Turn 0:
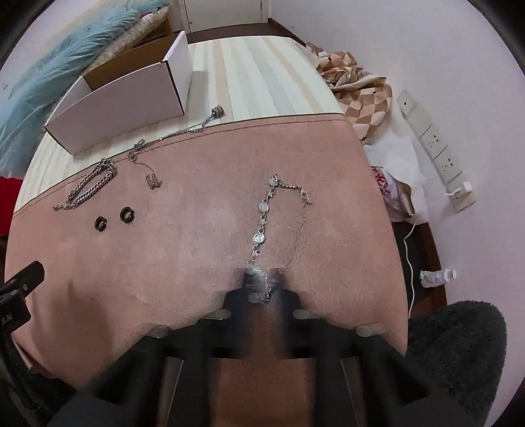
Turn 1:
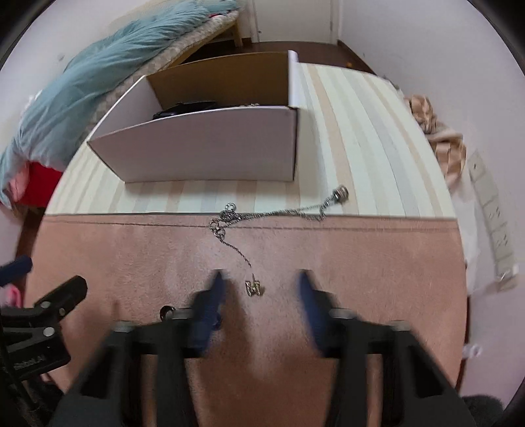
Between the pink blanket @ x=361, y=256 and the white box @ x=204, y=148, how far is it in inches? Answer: Approx. 5.3in
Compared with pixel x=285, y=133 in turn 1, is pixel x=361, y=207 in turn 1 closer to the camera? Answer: No
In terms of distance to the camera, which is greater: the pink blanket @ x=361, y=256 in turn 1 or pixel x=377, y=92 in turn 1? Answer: Pixel x=377, y=92 in turn 1
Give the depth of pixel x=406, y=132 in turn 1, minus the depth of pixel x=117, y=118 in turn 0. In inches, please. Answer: 1.0in
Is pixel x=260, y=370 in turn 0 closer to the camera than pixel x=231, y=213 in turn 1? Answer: Yes
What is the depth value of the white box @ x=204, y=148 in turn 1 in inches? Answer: Approx. 5.2in
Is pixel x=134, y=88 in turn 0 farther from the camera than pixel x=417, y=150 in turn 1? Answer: No
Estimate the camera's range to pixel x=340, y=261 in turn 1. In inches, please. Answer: Approx. 5.1in
